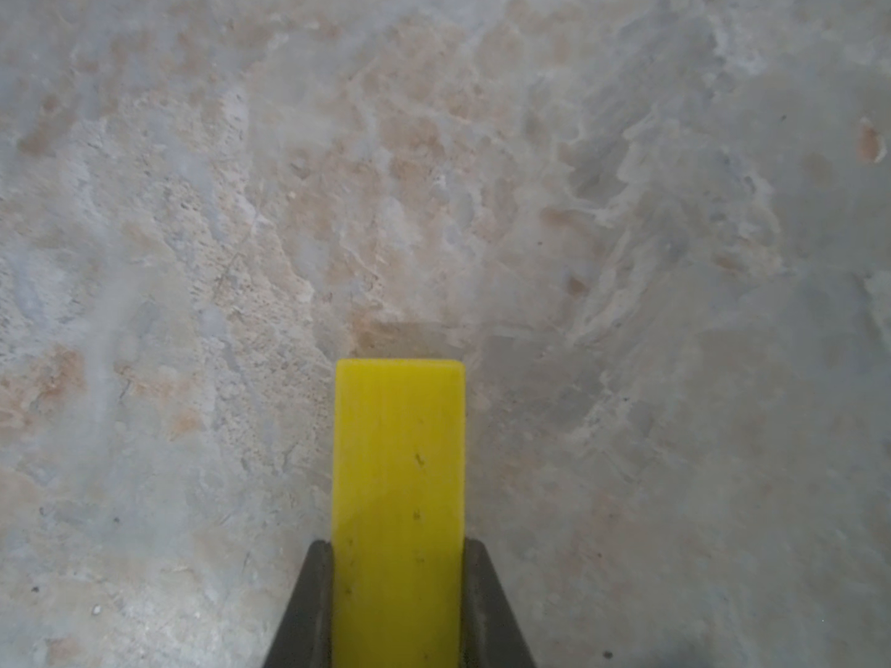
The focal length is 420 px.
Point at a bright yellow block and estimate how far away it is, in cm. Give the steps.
Position in the image: (397, 541)
Edge pixels: (333, 515), (463, 516)
Apparent size = sqrt((463 - 333)^2 + (516 - 515)^2) = 130 px
Physical size: about 2.7 cm
Distance from the camera = focal length * physical size / apparent size = 420 * 2.7 / 130 = 8.7 cm
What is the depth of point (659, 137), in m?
0.113
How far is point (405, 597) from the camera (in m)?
0.085
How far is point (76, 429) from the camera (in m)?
0.108
